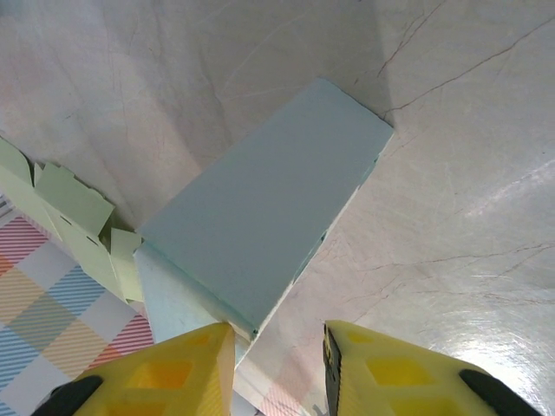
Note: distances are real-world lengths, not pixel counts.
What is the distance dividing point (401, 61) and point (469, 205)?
68mm

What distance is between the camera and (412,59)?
0.394 feet

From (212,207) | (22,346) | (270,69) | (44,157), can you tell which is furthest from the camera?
(22,346)

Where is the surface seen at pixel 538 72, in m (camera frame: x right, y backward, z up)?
(0.081, -0.103, 0.042)

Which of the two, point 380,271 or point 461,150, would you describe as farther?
point 380,271

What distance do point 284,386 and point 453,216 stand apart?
41.7 centimetres

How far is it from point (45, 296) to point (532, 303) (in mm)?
833

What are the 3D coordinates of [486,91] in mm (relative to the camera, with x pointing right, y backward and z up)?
(72, -114, 40)

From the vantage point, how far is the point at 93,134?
11.39 inches

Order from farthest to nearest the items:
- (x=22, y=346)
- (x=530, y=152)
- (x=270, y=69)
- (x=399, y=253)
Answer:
(x=22, y=346)
(x=399, y=253)
(x=270, y=69)
(x=530, y=152)

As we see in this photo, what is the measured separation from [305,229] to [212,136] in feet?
0.42

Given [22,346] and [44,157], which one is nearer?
[44,157]

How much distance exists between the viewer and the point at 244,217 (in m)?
0.10

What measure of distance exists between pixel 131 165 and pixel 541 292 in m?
0.29

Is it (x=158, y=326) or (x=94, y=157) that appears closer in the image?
(x=158, y=326)

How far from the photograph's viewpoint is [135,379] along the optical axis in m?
0.07

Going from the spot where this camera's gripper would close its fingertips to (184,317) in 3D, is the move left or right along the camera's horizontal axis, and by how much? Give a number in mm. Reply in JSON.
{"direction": "left", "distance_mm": 29}

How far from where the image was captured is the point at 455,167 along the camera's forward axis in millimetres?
137

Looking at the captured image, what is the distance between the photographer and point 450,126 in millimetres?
128

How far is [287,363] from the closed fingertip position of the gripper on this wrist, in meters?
0.35

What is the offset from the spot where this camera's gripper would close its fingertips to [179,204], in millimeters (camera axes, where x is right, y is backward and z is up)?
(-28, -3, 36)

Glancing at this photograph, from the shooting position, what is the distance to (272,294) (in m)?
0.09

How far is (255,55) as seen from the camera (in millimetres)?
153

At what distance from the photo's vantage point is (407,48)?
0.388 feet

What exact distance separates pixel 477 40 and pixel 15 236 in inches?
35.71

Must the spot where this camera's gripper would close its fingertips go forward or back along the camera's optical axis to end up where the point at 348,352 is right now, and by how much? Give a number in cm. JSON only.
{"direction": "back", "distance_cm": 2.1}

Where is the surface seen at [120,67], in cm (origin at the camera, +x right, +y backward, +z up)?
(-9.5, -21.0, 8.8)
